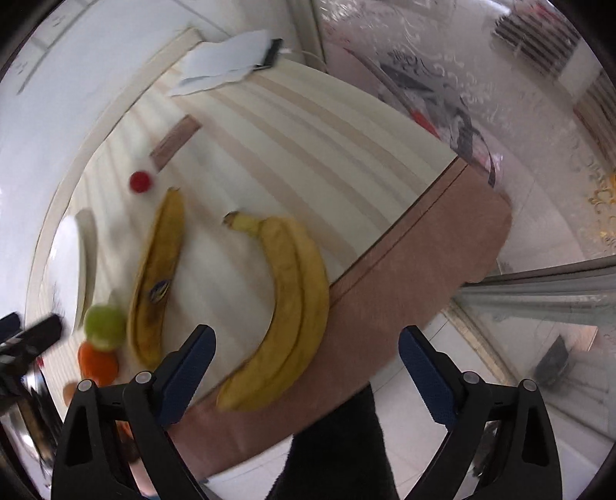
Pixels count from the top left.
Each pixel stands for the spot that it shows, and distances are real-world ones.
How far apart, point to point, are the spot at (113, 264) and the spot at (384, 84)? Estimated: 52.0 centimeters.
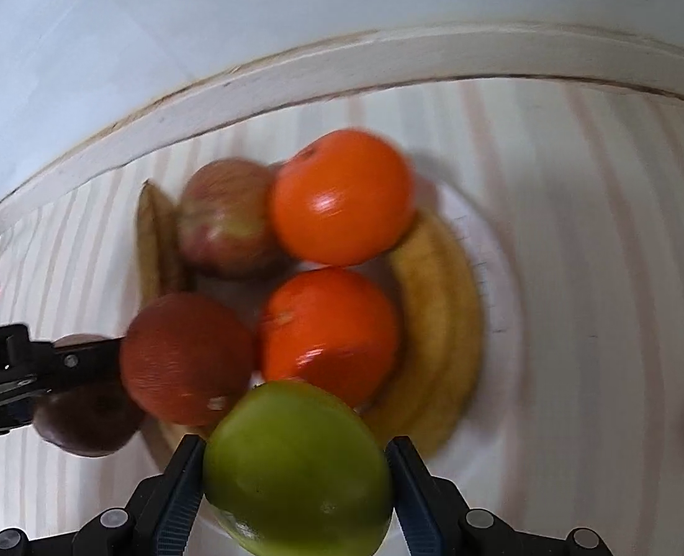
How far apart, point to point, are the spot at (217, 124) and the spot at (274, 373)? Estimated: 24.8 centimeters.
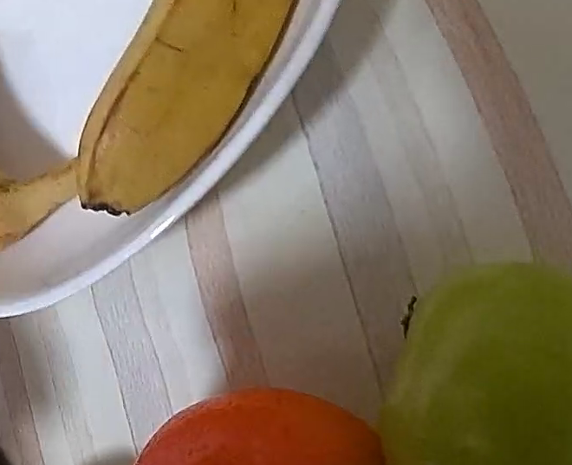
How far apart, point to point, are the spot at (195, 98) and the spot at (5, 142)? Estimated: 10.5 centimeters.
